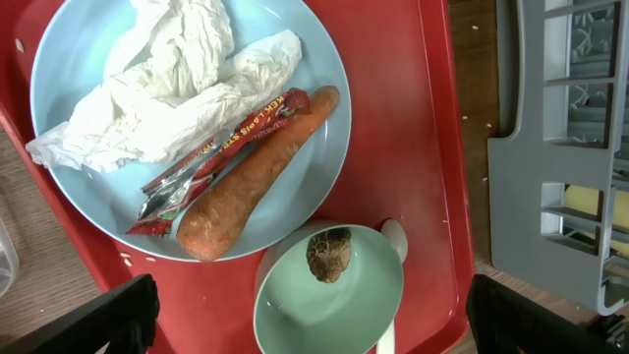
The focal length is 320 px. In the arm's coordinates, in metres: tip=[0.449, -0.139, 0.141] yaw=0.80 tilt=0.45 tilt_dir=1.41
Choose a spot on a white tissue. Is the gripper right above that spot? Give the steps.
White tissue: at (164, 102)
Spot straight below the gripper: (246, 197)
Error right in the image ≈ -0.042 m
Error up in the image ≈ 0.056 m
Image right, in the arm's axes = (cos(yaw), sin(yaw)) = (cos(0.80), sin(0.80)) = (0.697, 0.717)
Image up, in the arm's axes = (-sin(yaw), cos(yaw)) = (-0.717, 0.697)
Move = error right × image right + error up × image up = -0.042 × (0.697, 0.717) + 0.056 × (-0.717, 0.697) = (-0.069, 0.009) m
Target = tip + move = (0.449, -0.139) + (-0.069, 0.009) = (0.380, -0.130) m
Length of the move = √((-0.069)² + 0.009²) = 0.070 m
Lined up (within 0.02 m)? 0.070 ≥ 0.02, so no
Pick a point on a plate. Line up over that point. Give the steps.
Plate: at (88, 25)
Spot straight below the gripper: (246, 197)
Error right in the image ≈ -0.075 m
Error up in the image ≈ 0.094 m
Image right, in the arm's axes = (cos(yaw), sin(yaw)) = (cos(0.80), sin(0.80)) = (0.697, 0.717)
Image up, in the arm's axes = (-sin(yaw), cos(yaw)) = (-0.717, 0.697)
Move = error right × image right + error up × image up = -0.075 × (0.697, 0.717) + 0.094 × (-0.717, 0.697) = (-0.120, 0.012) m
Target = tip + move = (0.449, -0.139) + (-0.120, 0.012) = (0.329, -0.127) m
Length of the move = √((-0.120)² + 0.012²) = 0.121 m
Lined up already (within 0.02 m)? 0.121 ≥ 0.02, so no
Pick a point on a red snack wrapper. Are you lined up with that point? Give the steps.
Red snack wrapper: at (273, 117)
Spot straight below the gripper: (246, 197)
Error right in the image ≈ 0.012 m
Error up in the image ≈ 0.049 m
Image right, in the arm's axes = (cos(yaw), sin(yaw)) = (cos(0.80), sin(0.80)) = (0.697, 0.717)
Image up, in the arm's axes = (-sin(yaw), cos(yaw)) = (-0.717, 0.697)
Move = error right × image right + error up × image up = 0.012 × (0.697, 0.717) + 0.049 × (-0.717, 0.697) = (-0.027, 0.043) m
Target = tip + move = (0.449, -0.139) + (-0.027, 0.043) = (0.422, -0.096) m
Length of the move = √((-0.027)² + 0.043²) = 0.051 m
Lined up (within 0.02 m)? 0.051 ≥ 0.02, so no
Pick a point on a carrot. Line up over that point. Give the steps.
Carrot: at (214, 219)
Spot straight below the gripper: (246, 197)
Error right in the image ≈ -0.021 m
Error up in the image ≈ -0.010 m
Image right, in the arm's axes = (cos(yaw), sin(yaw)) = (cos(0.80), sin(0.80)) = (0.697, 0.717)
Image up, in the arm's axes = (-sin(yaw), cos(yaw)) = (-0.717, 0.697)
Move = error right × image right + error up × image up = -0.021 × (0.697, 0.717) + (-0.010) × (-0.717, 0.697) = (-0.007, -0.022) m
Target = tip + move = (0.449, -0.139) + (-0.007, -0.022) = (0.442, -0.161) m
Length of the move = √((-0.007)² + (-0.022)²) = 0.023 m
Lined up already (within 0.02 m)? 0.023 ≥ 0.02, so no
